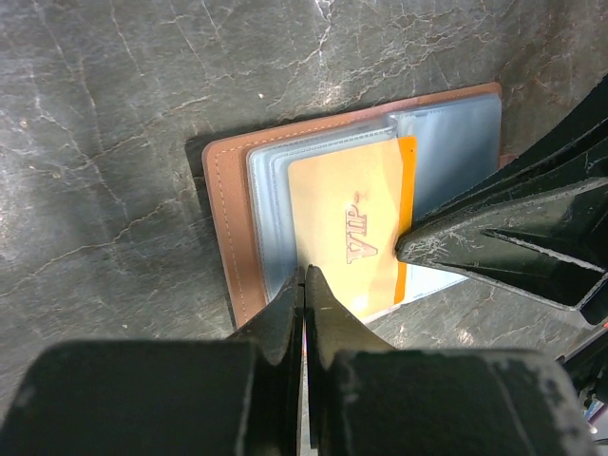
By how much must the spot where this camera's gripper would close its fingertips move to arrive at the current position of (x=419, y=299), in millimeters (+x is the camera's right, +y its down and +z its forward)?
(64, 21, 62)

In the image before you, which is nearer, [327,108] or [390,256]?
[327,108]

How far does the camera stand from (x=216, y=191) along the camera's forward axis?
124 millimetres

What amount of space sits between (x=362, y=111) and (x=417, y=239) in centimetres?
5.9

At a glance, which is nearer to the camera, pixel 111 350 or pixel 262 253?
pixel 111 350

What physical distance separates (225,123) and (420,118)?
0.082 metres

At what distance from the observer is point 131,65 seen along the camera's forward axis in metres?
0.106

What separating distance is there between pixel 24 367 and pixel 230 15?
0.417ft

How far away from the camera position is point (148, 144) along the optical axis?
4.51 inches

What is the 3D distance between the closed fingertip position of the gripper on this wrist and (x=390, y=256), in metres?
0.045

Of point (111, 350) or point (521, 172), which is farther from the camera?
point (521, 172)

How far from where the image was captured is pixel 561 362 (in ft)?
1.202

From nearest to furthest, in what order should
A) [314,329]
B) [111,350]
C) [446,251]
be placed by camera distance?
[111,350] → [314,329] → [446,251]

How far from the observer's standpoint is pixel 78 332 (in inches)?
4.71

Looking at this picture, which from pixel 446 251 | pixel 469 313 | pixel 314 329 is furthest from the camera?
pixel 469 313

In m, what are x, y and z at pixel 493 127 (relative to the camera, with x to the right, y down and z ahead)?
(0.091, -0.050, 0.183)

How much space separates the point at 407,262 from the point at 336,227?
0.042m

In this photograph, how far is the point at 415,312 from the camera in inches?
8.37

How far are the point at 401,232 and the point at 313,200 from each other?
51 mm

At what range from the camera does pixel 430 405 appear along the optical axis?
3.0 centimetres

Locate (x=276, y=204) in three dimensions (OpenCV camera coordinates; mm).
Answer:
(-12, -9, 133)

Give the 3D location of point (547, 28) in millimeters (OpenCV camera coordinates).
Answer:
(130, -110, 201)

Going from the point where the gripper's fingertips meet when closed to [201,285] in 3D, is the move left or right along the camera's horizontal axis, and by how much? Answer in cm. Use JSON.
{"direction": "left", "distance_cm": 3.8}

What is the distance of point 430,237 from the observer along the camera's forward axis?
0.158 meters

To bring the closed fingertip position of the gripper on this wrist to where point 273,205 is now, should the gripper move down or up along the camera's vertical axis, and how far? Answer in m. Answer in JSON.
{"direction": "up", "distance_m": 0.028}

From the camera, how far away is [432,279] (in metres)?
0.194

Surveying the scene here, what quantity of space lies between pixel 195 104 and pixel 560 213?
144 millimetres
